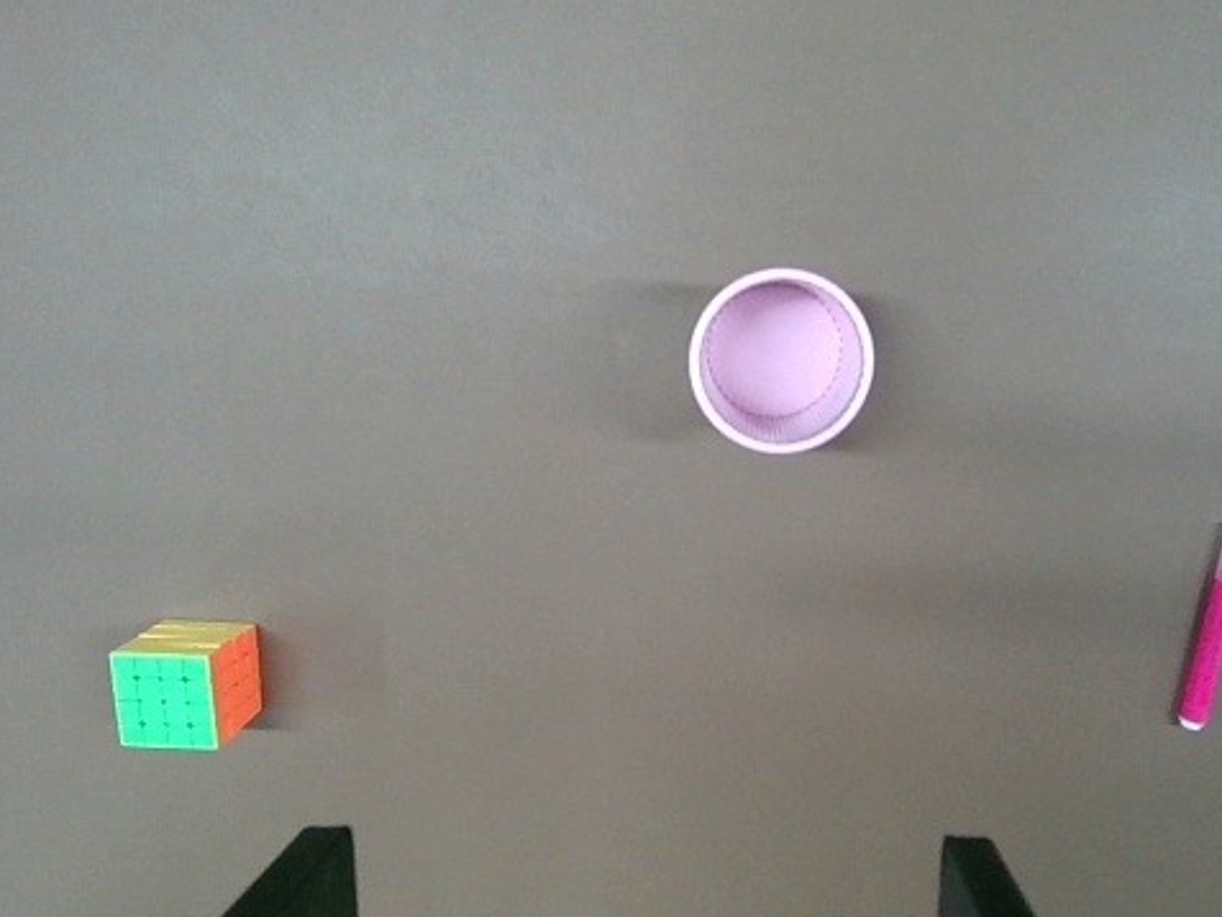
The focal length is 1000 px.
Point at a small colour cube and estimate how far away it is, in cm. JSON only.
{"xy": [185, 687], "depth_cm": 57.4}
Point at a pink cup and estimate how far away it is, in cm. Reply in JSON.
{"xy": [785, 341], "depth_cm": 57.5}
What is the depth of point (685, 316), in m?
0.577
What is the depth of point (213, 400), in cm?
59.5
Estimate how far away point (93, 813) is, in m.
0.662
